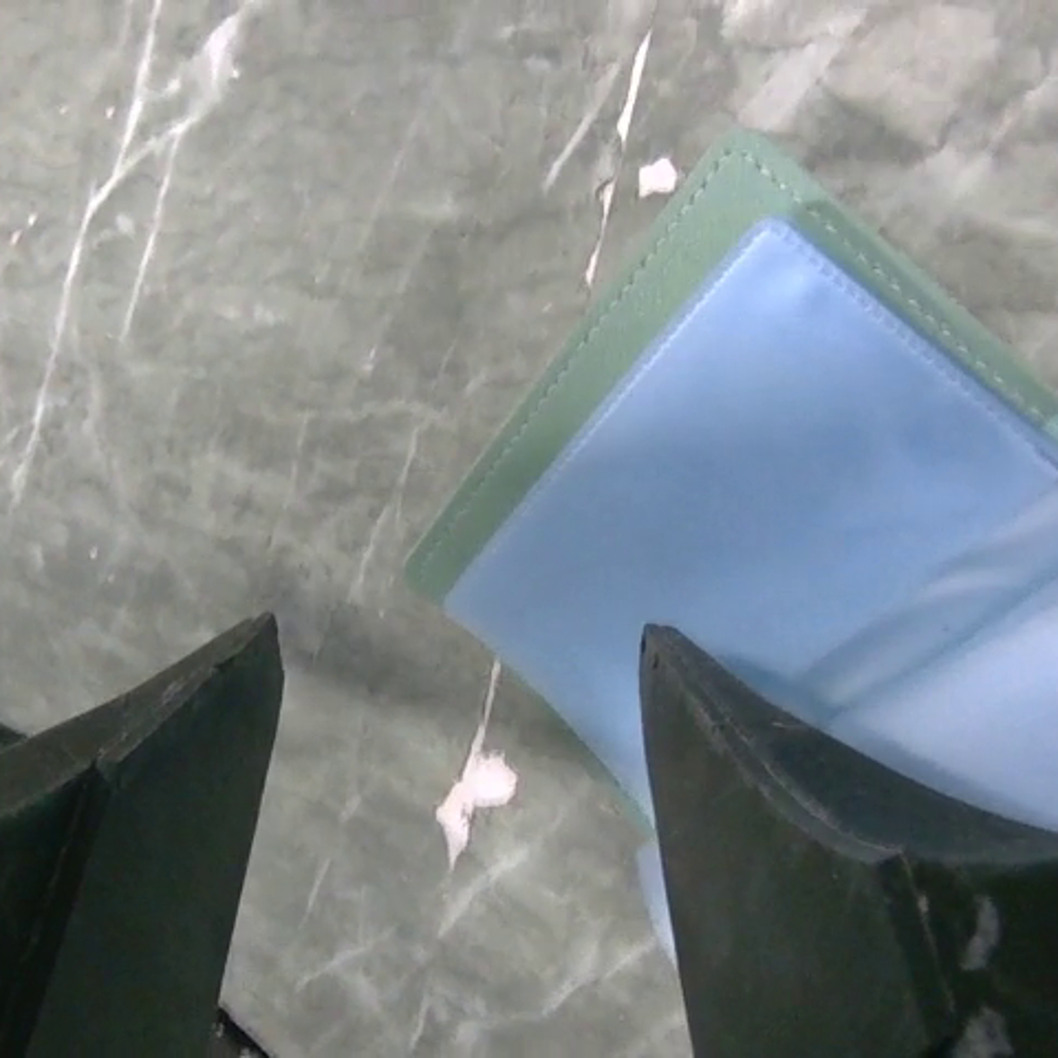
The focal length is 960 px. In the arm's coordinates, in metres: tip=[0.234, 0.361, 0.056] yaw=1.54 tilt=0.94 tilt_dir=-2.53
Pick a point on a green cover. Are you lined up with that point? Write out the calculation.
Green cover: at (750, 186)
Spot straight below the gripper: (601, 595)
Offset right in the picture: about 0.027 m
Offset up in the picture: about 0.072 m
Picture right, in the arm's axes = (cos(yaw), sin(yaw)) = (cos(1.54), sin(1.54)) = (0.031, 1.000)
Picture up, in the arm's axes = (-sin(yaw), cos(yaw)) = (-1.000, 0.031)
Move = offset right * picture right + offset up * picture up = 0.027 * (0.031, 1.000) + 0.072 * (-1.000, 0.031) = (-0.071, 0.029) m
Goal = tip + move = (0.234, 0.361) + (-0.071, 0.029) = (0.163, 0.390) m
Length of the move = sqrt((-0.071)^2 + 0.029^2) = 0.077 m
Lined up (within 0.02 m)? 0.077 >= 0.02, so no
